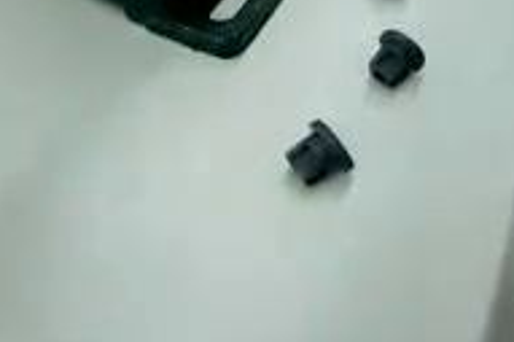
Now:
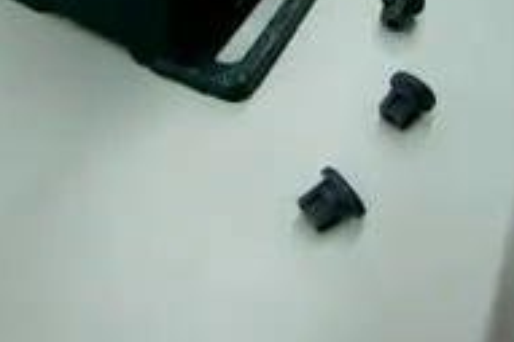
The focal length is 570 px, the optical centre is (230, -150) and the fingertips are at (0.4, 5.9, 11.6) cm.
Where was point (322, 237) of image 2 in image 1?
[311, 191]
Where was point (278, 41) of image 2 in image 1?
[271, 0]
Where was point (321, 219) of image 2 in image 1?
[310, 172]
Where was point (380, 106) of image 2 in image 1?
[370, 63]
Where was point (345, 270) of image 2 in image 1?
[336, 228]
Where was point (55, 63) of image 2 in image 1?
[51, 23]
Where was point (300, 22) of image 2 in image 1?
out of view
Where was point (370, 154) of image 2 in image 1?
[359, 110]
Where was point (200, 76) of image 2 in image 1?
[193, 33]
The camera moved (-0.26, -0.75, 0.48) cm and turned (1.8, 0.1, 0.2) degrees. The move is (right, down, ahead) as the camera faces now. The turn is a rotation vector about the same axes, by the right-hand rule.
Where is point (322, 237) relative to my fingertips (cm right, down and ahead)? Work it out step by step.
In image 1: (311, 191)
Lens distortion: too large to triangulate
Depth by eye ≈ 13.3 cm
Right of the camera ≈ 2.6 cm
Down from the camera ≈ 11.0 cm
Offset = (right, down, depth) - fingertips = (2.6, 11.0, 13.3) - (0.4, 5.9, 11.6) = (2.2, 5.1, 1.7) cm
Between the fingers? no
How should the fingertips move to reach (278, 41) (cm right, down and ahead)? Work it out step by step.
In image 1: (271, 0)
Lens distortion: too large to triangulate
Depth by eye ≈ 20.4 cm
Right of the camera ≈ 1.8 cm
Down from the camera ≈ 7.1 cm
Offset = (right, down, depth) - fingertips = (1.8, 7.1, 20.4) - (0.4, 5.9, 11.6) = (1.4, 1.2, 8.8) cm
Between the fingers? no
